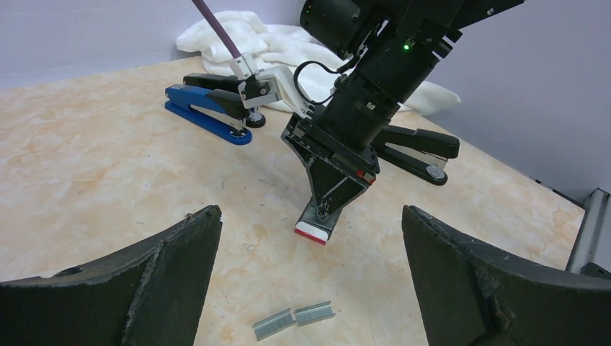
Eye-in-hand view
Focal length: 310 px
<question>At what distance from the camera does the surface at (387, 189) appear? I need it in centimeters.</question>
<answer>Roughly 44.1 centimeters from the viewpoint.</answer>
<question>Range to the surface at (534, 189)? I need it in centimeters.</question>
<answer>Close to 50.8 centimeters.</answer>
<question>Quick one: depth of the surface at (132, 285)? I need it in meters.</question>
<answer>Depth: 0.075 meters.</answer>
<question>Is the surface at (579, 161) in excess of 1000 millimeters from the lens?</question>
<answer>no</answer>
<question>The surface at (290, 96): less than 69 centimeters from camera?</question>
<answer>yes</answer>
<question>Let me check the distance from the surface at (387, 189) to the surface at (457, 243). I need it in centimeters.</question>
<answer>About 35.1 centimeters apart.</answer>
